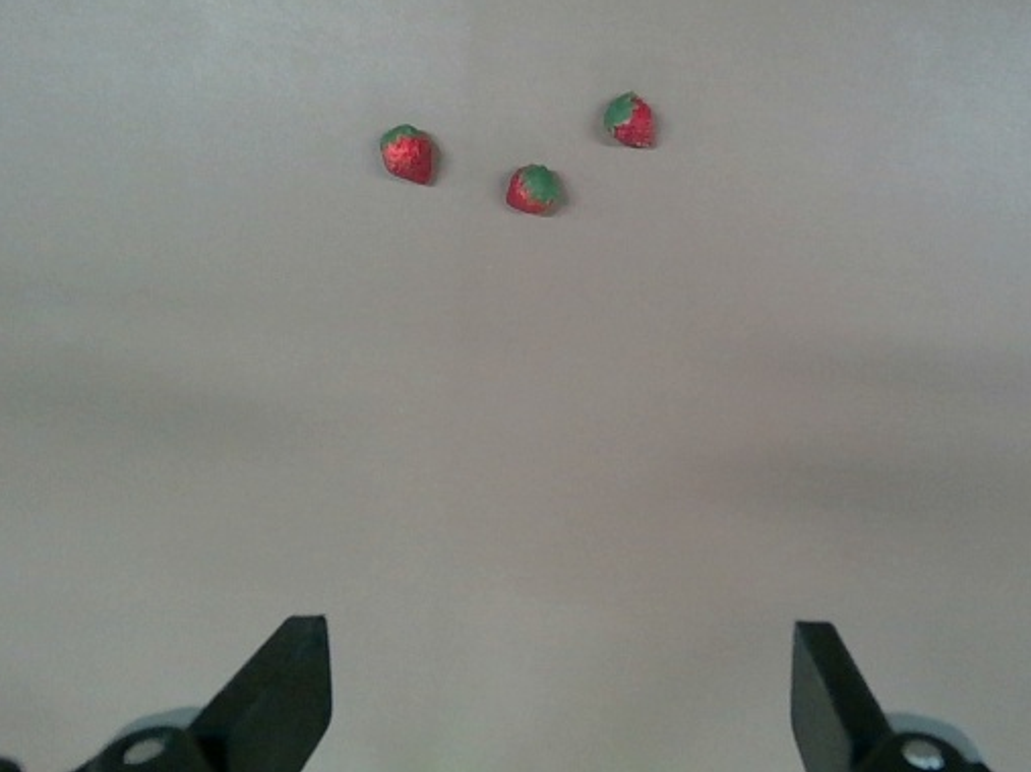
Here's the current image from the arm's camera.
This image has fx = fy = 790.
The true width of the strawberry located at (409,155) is 1.4 inches.
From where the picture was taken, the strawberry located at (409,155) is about 20.2 inches away.
